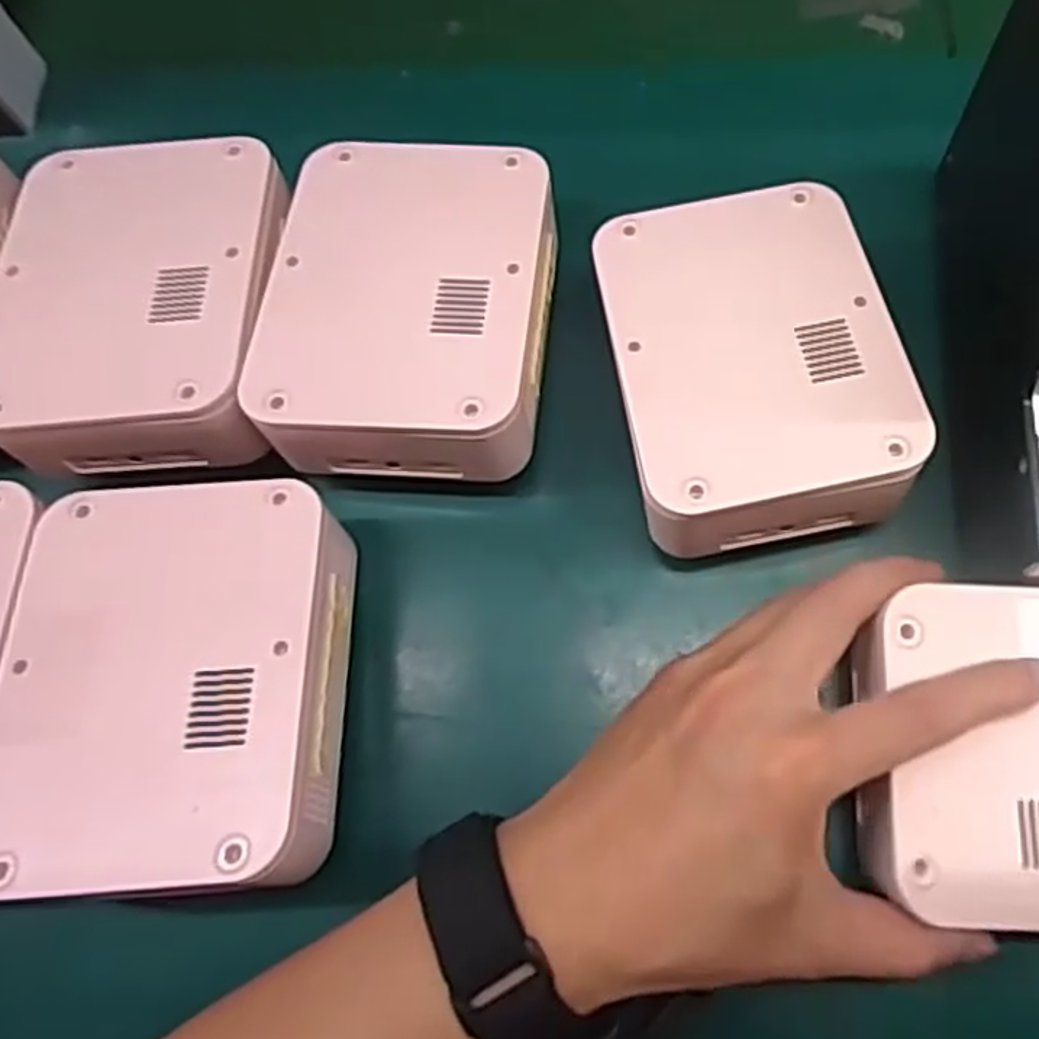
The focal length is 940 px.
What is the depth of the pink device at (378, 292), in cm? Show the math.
Endpoints: (400, 143), (402, 480)
Actual size ≈ 12.8 cm
Apparent size = √((402 - 400)² + (480 - 143)²) = 337 px
Distance = focal length · actual size / apparent size = 940 · 12.8 / 337 = 35.7 cm
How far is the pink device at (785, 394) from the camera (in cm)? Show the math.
Endpoints: (732, 194), (804, 537)
Actual size ≈ 12.9 cm
Apparent size = √((804 - 732)² + (537 - 194)²) = 350 px
Distance = focal length · actual size / apparent size = 940 · 12.9 / 350 = 34.6 cm
